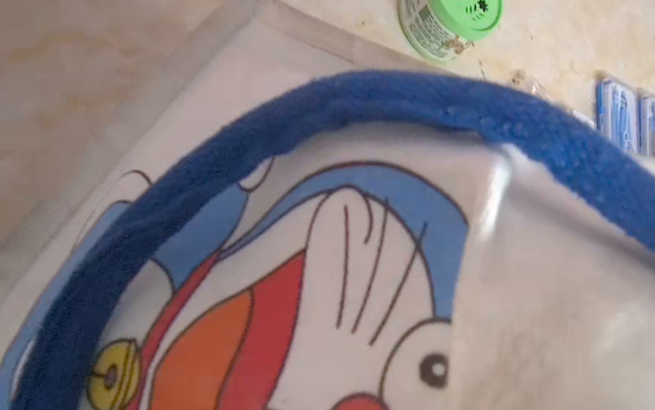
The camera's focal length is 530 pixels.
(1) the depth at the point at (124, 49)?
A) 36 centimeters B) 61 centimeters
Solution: A) 36 centimeters
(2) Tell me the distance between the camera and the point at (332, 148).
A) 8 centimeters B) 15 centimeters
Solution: B) 15 centimeters
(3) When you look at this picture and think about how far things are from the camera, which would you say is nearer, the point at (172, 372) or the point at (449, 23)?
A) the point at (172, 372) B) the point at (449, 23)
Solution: A) the point at (172, 372)
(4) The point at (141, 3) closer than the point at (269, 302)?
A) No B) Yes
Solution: A) No
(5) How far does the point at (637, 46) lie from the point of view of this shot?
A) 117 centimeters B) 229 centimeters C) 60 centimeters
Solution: C) 60 centimeters
